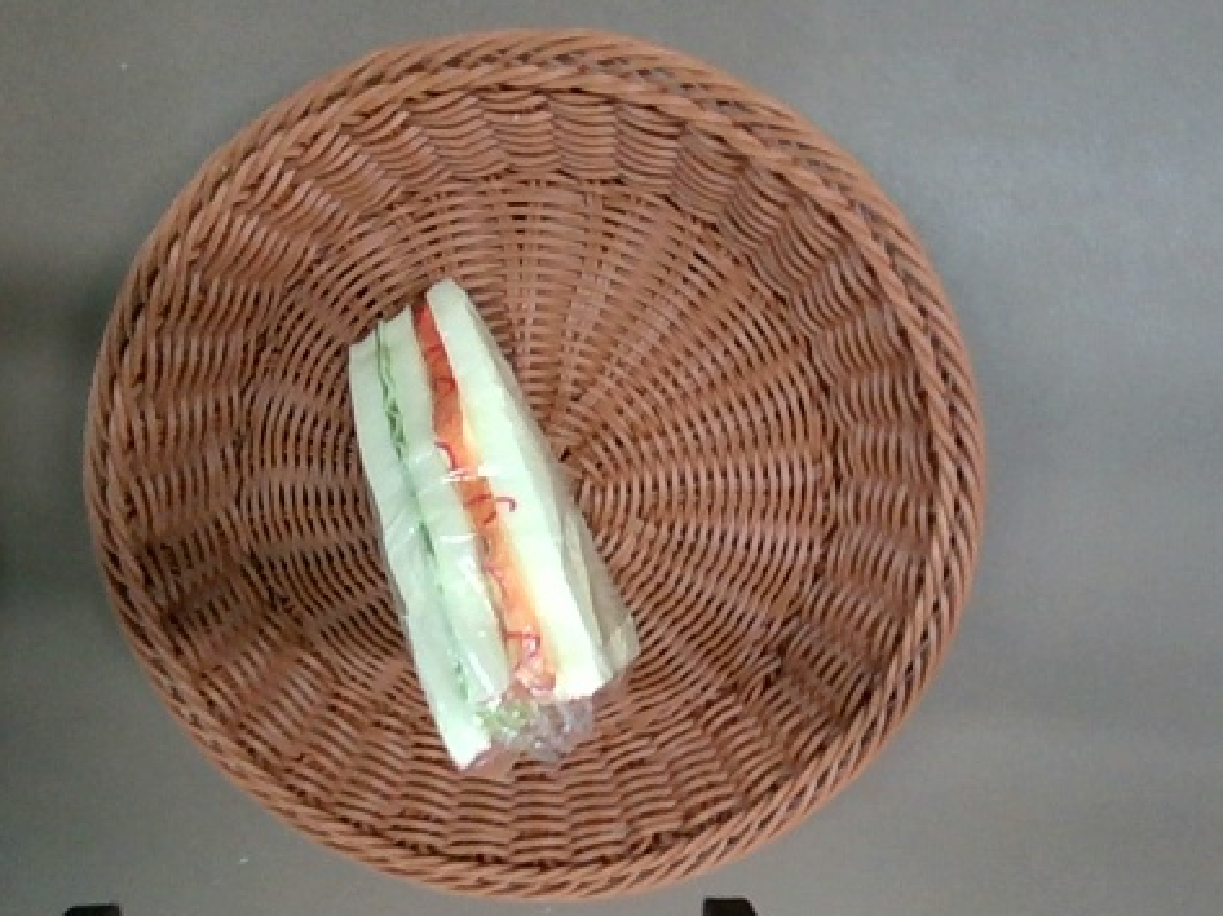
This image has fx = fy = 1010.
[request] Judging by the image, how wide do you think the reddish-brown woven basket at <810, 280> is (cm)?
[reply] 28.7 centimeters
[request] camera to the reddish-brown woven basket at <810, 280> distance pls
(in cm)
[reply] 32.8 centimeters
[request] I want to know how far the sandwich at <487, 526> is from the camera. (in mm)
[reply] 282 millimeters
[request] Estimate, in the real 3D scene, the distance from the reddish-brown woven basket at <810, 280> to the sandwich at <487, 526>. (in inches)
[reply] 5.4 inches
